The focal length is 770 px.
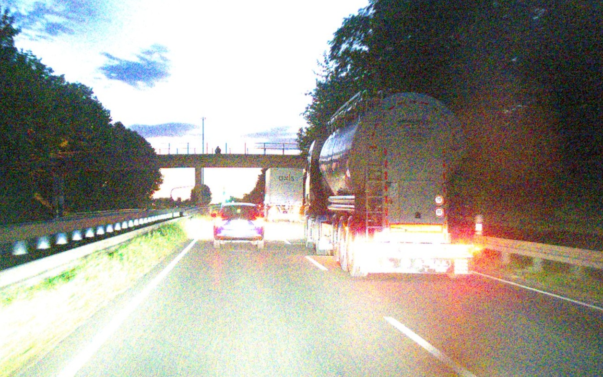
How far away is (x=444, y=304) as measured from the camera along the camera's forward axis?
466 inches

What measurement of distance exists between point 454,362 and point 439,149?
8.63 metres

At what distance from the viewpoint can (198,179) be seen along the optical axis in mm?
74449

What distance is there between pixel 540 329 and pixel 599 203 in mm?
16279

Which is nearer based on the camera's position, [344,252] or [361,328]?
[361,328]

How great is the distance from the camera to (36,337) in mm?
7385

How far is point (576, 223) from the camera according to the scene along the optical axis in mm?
24089

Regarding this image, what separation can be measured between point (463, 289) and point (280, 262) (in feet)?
20.9

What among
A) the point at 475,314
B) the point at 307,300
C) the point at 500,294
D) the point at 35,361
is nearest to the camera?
the point at 35,361

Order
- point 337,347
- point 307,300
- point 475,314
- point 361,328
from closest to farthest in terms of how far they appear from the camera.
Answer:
point 337,347 → point 361,328 → point 475,314 → point 307,300

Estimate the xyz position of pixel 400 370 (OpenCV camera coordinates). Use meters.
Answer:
(0.90, 1.59, 7.13)

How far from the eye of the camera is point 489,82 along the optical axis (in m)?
26.2

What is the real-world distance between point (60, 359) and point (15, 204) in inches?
2290

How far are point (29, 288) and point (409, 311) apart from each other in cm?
516

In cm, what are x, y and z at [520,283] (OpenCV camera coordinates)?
(421, 175, 1518)

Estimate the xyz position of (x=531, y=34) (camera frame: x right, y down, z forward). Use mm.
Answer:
(6923, -4421, 23899)

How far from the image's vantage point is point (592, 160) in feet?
81.0

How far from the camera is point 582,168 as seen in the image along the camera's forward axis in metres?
24.1

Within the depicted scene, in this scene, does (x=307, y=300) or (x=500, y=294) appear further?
(x=500, y=294)

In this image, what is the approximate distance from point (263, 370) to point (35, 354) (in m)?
2.21

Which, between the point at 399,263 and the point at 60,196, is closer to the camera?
the point at 399,263

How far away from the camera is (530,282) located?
15394mm

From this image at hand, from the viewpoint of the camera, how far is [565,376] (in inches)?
276
